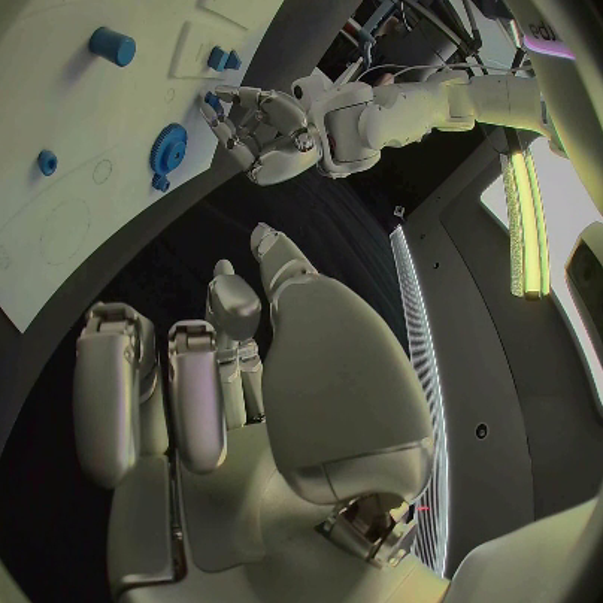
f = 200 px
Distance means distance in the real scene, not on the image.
The distance from the point at x=430, y=226 to the point at x=427, y=315 is 116.6cm.
Relative to the camera, the point at x=400, y=276 sits at a depth of 263.2cm.
Of the point at x=121, y=209 and the point at x=157, y=176, the more distant from the viewpoint is the point at x=157, y=176.
The 3D distance between the point at x=109, y=239 and the point at x=150, y=226 comes to 10.0cm.
The z-distance from the camera to the point at x=150, y=226 is 28.5cm.
The segment joining the point at x=121, y=209 and the point at x=157, y=176 has a length of 6.3cm.
